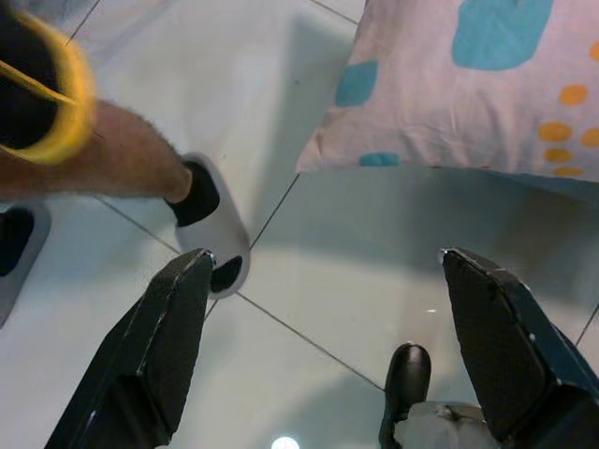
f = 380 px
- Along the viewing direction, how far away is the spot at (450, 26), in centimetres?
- Close to 27.1cm.
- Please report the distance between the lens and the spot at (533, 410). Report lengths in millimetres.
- About 70mm from the camera.
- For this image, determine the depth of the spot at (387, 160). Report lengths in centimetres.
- Looks like 32.3cm.
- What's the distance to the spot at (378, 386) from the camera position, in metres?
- Roughly 0.696m from the viewpoint.
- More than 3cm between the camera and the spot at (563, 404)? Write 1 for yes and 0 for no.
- 1
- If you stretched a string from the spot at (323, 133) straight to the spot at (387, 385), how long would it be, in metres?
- 0.523m or so.
